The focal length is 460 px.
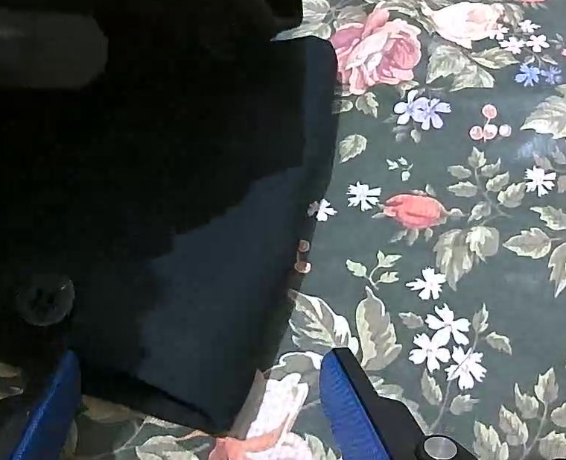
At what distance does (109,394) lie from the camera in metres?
0.108

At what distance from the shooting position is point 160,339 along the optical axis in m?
0.114

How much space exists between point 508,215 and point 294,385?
0.101 meters

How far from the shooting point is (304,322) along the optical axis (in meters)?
0.142

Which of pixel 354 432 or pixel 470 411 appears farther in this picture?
pixel 470 411

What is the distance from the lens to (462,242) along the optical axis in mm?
157

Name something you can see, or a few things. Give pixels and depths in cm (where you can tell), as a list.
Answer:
- bedspread [547,124]: 17.1 cm
- lifted black cloth [161,61]

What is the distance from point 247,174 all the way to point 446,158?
8.7 cm

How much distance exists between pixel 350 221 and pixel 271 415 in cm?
8.2

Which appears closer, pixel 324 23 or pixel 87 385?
pixel 87 385

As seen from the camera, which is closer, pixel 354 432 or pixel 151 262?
pixel 354 432

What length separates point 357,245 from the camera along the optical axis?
6.50 inches

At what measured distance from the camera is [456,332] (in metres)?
0.135

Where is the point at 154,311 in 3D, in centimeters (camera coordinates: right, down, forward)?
(-3.4, 2.2, 11.9)

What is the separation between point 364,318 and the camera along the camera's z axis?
14.3 centimetres

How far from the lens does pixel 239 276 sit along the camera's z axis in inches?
5.24

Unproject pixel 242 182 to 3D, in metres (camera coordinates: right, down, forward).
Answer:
(-0.014, -0.017, 0.159)

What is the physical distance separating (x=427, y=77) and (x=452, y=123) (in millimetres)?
39
